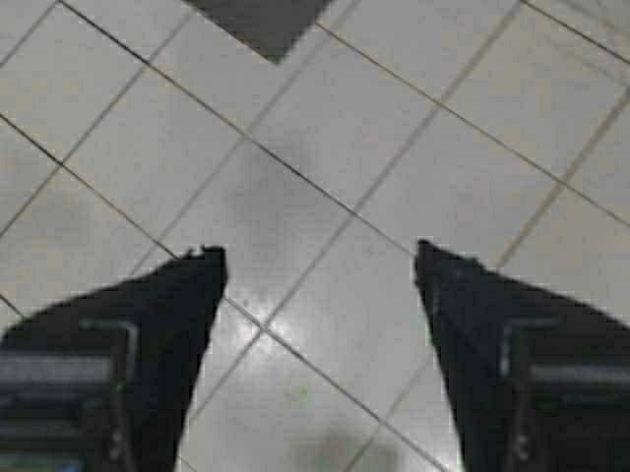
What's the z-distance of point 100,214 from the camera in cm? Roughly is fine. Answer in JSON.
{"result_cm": 121}
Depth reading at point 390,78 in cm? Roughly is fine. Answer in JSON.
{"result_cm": 122}
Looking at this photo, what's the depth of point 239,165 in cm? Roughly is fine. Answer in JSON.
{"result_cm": 121}
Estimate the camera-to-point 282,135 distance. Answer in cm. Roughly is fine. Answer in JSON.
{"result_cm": 122}
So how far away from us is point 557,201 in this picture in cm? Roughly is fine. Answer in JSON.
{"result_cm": 115}
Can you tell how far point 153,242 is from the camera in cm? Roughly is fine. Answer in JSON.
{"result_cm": 119}
